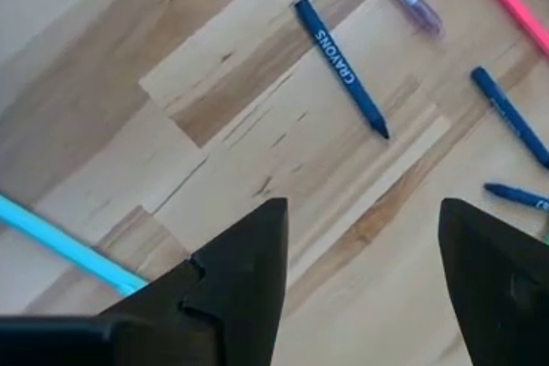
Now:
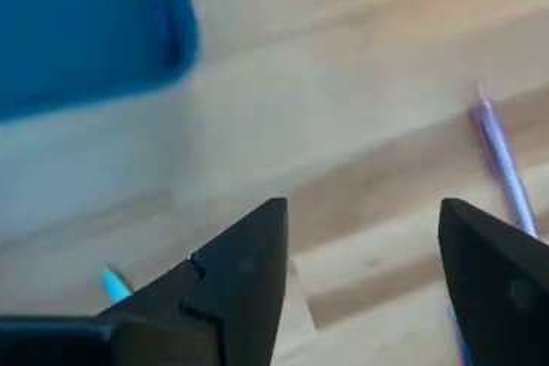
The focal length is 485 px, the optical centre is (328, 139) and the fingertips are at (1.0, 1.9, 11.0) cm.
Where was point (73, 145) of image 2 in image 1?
out of view
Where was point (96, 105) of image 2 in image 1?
out of view
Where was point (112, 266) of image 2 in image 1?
out of view
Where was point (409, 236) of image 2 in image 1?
[254, 18]
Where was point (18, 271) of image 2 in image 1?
out of view
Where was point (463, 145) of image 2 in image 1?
out of view
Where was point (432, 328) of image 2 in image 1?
[327, 104]
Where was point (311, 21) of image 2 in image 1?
out of view
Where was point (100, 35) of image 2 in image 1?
out of view
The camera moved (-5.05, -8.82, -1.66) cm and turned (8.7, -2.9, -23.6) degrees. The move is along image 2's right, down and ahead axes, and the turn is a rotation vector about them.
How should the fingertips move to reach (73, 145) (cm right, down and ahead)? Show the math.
Same point in image 1: out of view, so can't triangulate
Depth ≈ 23.4 cm
Right of the camera = (x − centre x) × depth ÷ focal length = (73 − 328) × 23.4 ÷ 485 = -12.3 cm
Down from the camera = (y − centre y) × depth ÷ focal length = (145 − 139) × 23.4 ÷ 485 = 0.3 cm
From the fingertips = (right, down, depth) − fingertips = (-12.3, 0.3, 23.4) − (1.0, 1.9, 11.0) = (-13.3, -1.6, 12.4) cm
Between the fingers? no
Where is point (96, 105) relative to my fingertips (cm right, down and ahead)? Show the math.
Same point in image 1: out of view, so can't triangulate
Depth ≈ 23.5 cm
Right of the camera = (x − centre x) × depth ÷ focal length = (96 − 328) × 23.5 ÷ 485 = -11.2 cm
Down from the camera = (y − centre y) × depth ÷ focal length = (105 − 139) × 23.5 ÷ 485 = -1.6 cm
From the fingertips = (right, down, depth) − fingertips = (-11.2, -1.6, 23.5) − (1.0, 1.9, 11.0) = (-12.2, -3.5, 12.5) cm
Between the fingers? no
